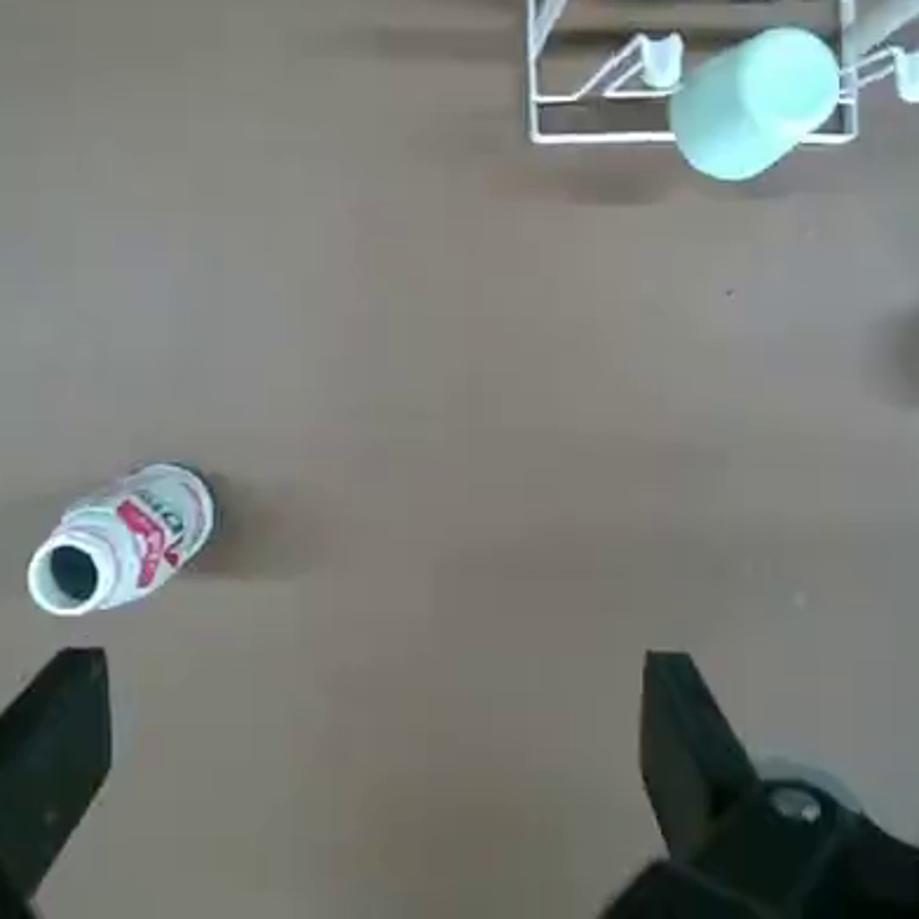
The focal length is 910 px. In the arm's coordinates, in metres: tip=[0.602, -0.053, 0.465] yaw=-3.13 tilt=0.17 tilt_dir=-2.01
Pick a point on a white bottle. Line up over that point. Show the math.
White bottle: pixel (127, 538)
Spot straight below the gripper: (378, 463)
Offset right in the image ≈ -0.125 m
Offset up in the image ≈ -0.025 m
Image right, in the arm's axes = (cos(yaw), sin(yaw)) = (cos(-3.13), sin(-3.13)) = (-1.000, -0.012)
Image up, in the arm's axes = (-sin(yaw), cos(yaw)) = (0.012, -1.000)
Move = offset right · image right + offset up · image up = -0.125 · (-1.000, -0.012) + (-0.025) · (0.012, -1.000) = (0.125, 0.027) m
New position = tip + move = (0.602, -0.053) + (0.125, 0.027) = (0.727, -0.026) m
Length of the move = √(0.125² + 0.027²) = 0.128 m
Lined up already (within 0.02 m)? 0.128 ≥ 0.02, so no
